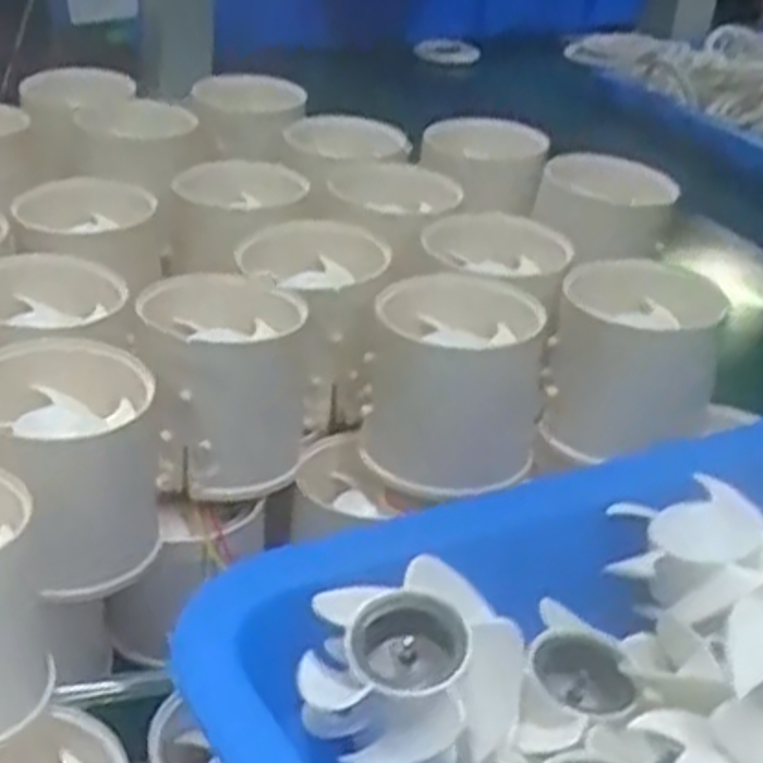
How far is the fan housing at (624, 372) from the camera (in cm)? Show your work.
Edge pixels: (628, 258), (626, 454)
Physical size ≈ 6.3 cm
Size in pixels = sqrt((628 - 626)^2 + (454 - 258)^2) = 196 px
Focal length ≈ 1200 px
Distance from the camera = focal length * physical size / size in pixels = 1200 * 6.3 / 196 = 38.6 cm
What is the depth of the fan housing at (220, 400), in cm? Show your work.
Edge pixels: (220, 273), (220, 500)
Physical size ≈ 7.0 cm
Size in pixels = 500 - 273 = 227 px
Distance from the camera = focal length * physical size / size in pixels = 1200 * 7.0 / 227 = 37.0 cm
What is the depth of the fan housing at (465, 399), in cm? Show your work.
Edge pixels: (453, 273), (453, 497)
Physical size ≈ 7.1 cm
Size in pixels = 497 - 273 = 224 px
Distance from the camera = focal length * physical size / size in pixels = 1200 * 7.1 / 224 = 38.0 cm
